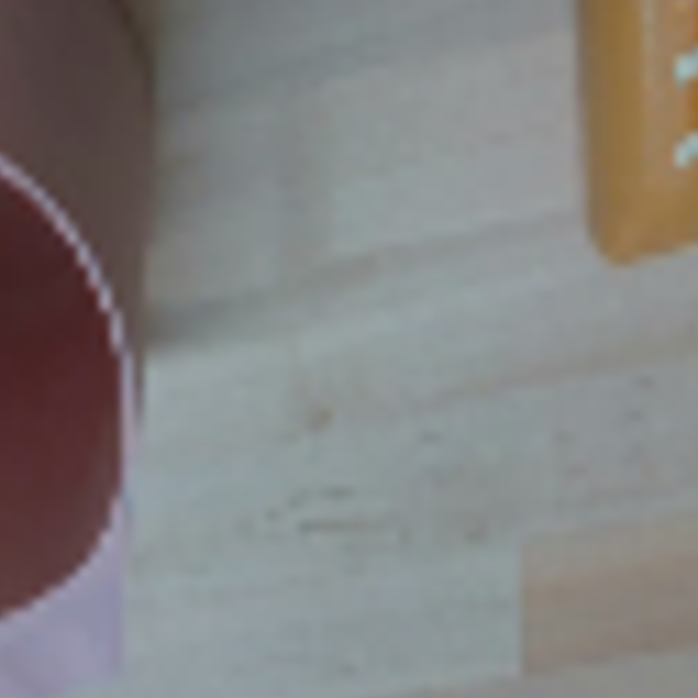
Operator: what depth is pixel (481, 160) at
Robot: approx. 14.2 inches
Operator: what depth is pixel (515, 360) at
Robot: approx. 15.0 inches
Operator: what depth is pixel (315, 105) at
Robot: approx. 13.7 inches
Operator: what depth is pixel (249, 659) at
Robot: approx. 15.9 inches
